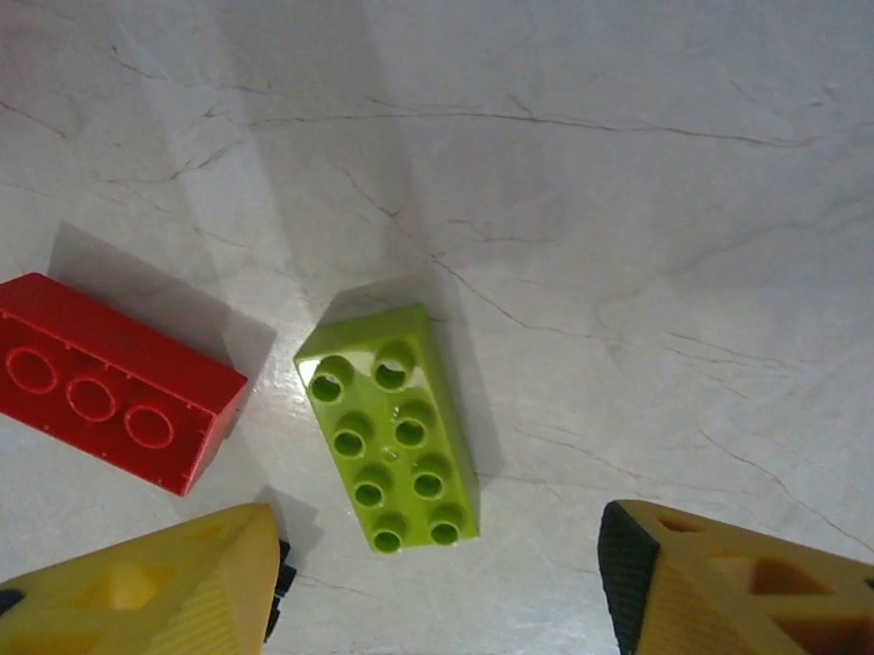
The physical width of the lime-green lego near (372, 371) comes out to 0.034 m.
